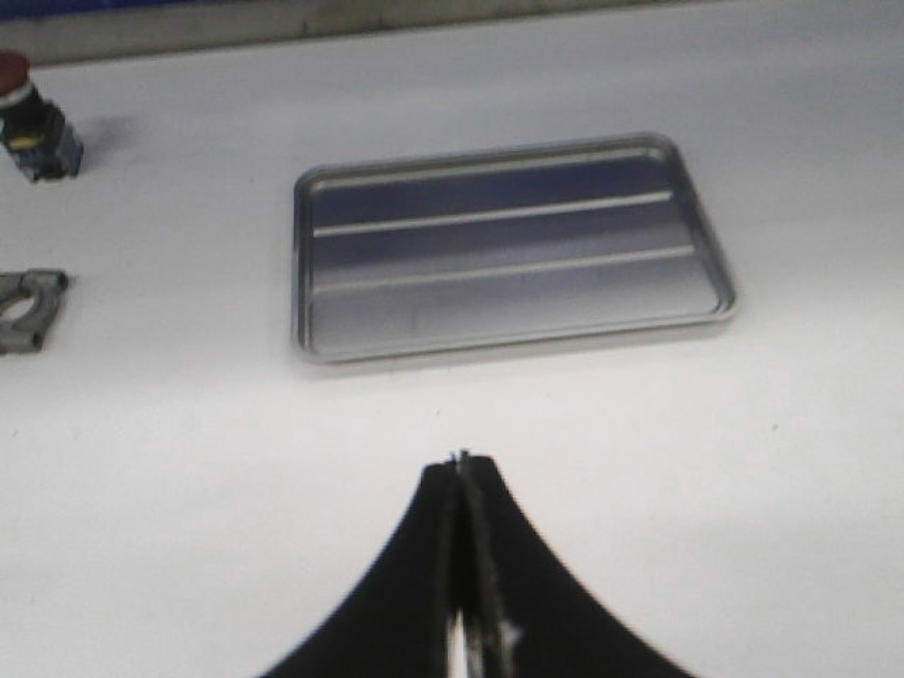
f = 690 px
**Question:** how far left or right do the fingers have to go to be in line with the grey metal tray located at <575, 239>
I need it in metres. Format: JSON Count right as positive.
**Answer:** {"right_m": 0.068}

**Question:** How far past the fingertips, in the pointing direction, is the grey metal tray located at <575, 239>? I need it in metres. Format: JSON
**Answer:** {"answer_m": 0.293}

